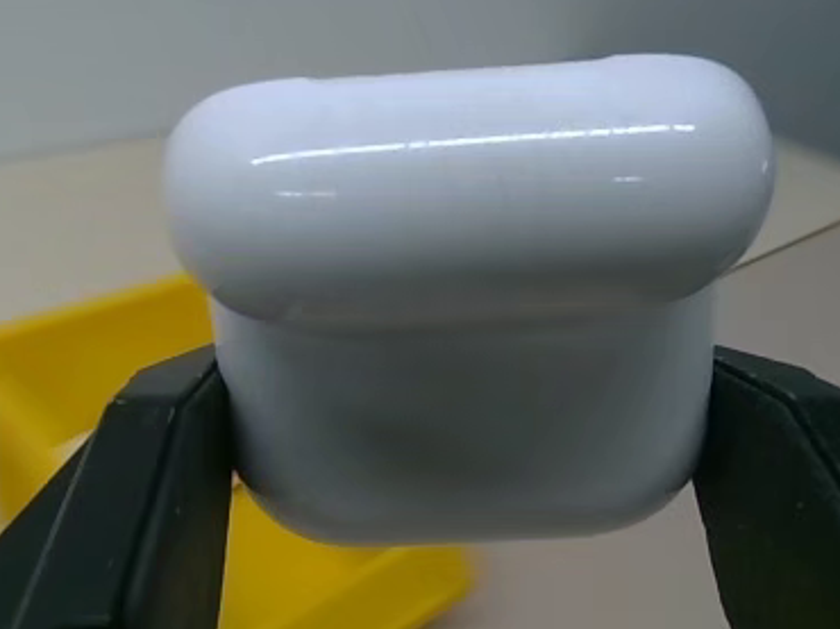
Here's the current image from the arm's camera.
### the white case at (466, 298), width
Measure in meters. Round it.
0.04 m

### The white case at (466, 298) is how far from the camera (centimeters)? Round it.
7 cm from the camera.

